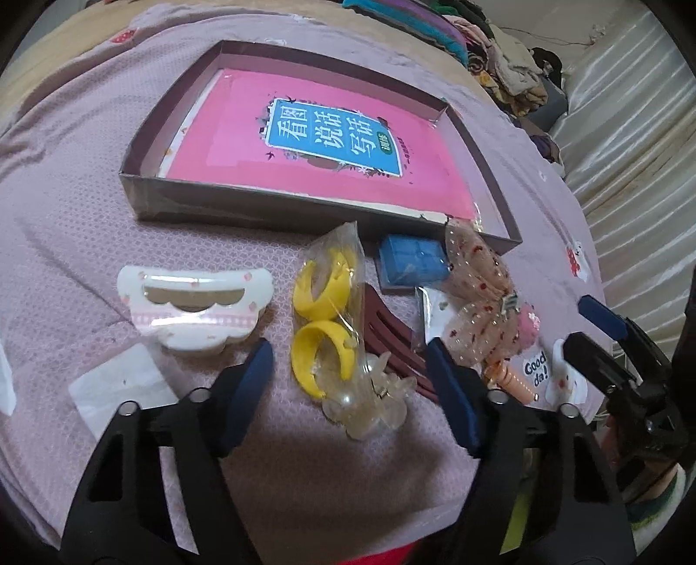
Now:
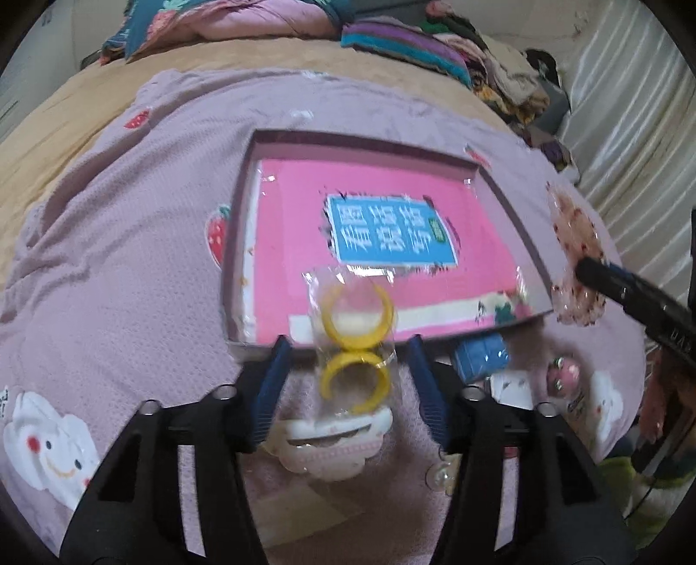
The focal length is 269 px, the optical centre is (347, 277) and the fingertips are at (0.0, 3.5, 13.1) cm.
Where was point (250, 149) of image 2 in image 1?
[212, 54]
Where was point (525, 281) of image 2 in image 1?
[480, 213]
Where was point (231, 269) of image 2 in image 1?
[155, 130]
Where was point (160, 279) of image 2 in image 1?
[97, 149]
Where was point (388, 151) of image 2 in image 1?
[350, 74]
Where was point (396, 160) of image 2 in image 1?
[357, 84]
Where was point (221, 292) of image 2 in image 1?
[134, 136]
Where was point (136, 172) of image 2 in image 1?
[108, 72]
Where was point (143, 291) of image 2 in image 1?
[80, 160]
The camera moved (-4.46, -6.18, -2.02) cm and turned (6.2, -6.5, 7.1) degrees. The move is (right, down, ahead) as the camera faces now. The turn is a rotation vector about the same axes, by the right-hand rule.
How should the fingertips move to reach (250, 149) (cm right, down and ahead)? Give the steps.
In image 1: (212, 54)
Lens distortion: too large to triangulate
Depth by eye: about 23.4 cm
Right of the camera: about -9.6 cm
Down from the camera: about -12.8 cm
From the fingertips = (right, down, depth) - fingertips = (-9.6, -12.8, 23.4) - (0.0, 3.5, 13.1) = (-9.6, -16.3, 10.3) cm
Would the fingertips close on that exact spot? no
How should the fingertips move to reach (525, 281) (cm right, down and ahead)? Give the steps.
In image 1: (480, 213)
Lens distortion: too large to triangulate
Depth by eye: about 25.9 cm
Right of the camera: about 20.5 cm
Down from the camera: about 0.5 cm
From the fingertips = (right, down, depth) - fingertips = (20.5, 0.5, 25.9) - (0.0, 3.5, 13.1) = (20.5, -3.0, 12.8) cm
Would the fingertips close on that exact spot? no
